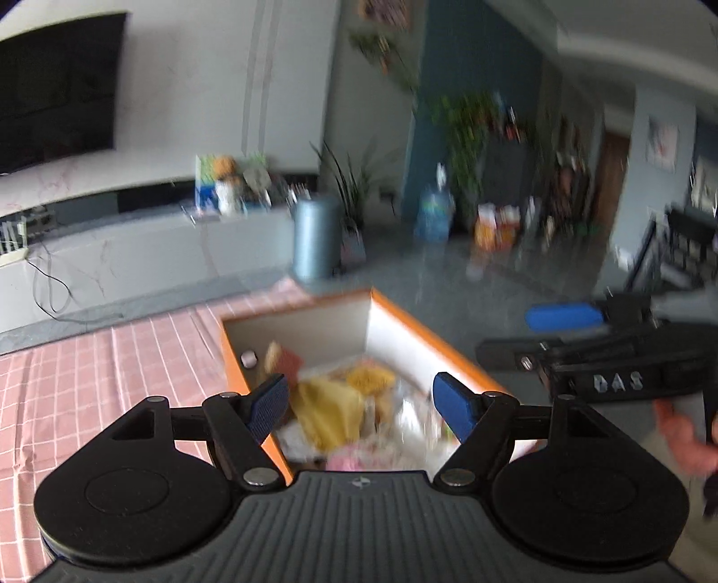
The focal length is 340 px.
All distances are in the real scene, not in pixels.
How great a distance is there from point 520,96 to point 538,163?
2.544 feet

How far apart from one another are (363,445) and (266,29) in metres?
1.953

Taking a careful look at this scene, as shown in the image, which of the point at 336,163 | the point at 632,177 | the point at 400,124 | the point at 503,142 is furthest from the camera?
the point at 632,177

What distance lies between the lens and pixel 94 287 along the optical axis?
1146 millimetres

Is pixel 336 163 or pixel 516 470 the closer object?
pixel 516 470

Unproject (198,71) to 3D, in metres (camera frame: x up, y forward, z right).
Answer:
(1.127, 1.227, -0.812)

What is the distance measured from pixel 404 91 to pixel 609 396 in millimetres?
2464

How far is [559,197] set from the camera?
4205 mm

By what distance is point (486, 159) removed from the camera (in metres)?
2.410

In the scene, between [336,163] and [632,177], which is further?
[632,177]

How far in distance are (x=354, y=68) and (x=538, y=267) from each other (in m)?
2.007

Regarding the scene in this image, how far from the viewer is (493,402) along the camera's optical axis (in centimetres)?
9.4

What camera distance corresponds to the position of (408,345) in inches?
16.36

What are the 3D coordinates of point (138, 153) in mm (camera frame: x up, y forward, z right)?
(702, 1241, -1080)

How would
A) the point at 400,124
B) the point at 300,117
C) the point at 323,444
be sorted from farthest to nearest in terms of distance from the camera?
the point at 400,124, the point at 300,117, the point at 323,444

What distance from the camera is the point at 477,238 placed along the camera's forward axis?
268.6 centimetres

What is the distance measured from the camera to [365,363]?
16.84 inches

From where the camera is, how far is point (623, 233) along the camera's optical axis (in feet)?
10.509

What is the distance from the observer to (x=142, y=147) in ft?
4.063

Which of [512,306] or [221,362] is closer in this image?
[221,362]

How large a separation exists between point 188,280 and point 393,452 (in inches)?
58.60

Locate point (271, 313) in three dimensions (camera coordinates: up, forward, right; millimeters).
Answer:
(-17, 383, -106)

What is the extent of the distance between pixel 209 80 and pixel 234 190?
618 millimetres
